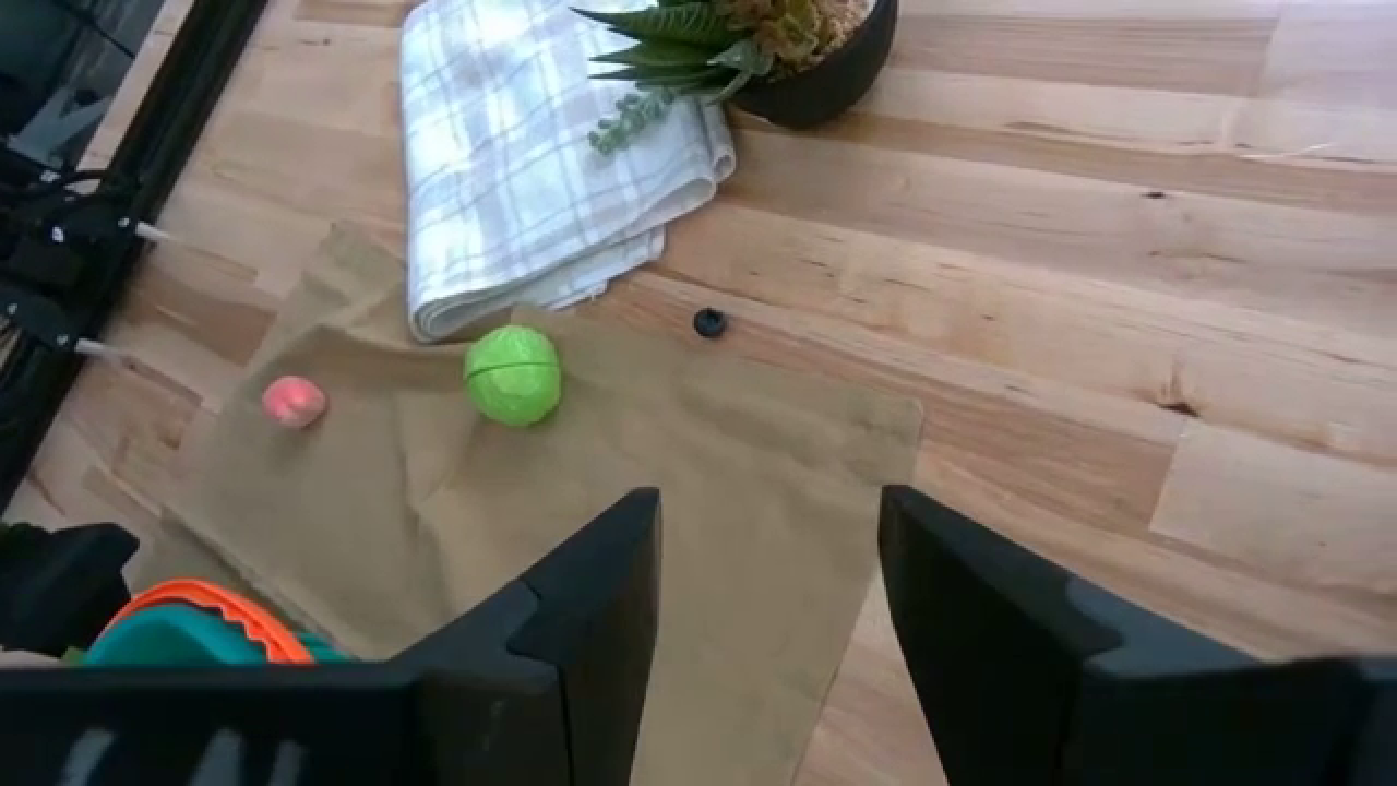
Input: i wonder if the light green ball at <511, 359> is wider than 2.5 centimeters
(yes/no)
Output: Yes.
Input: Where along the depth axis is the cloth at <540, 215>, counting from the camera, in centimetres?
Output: 39
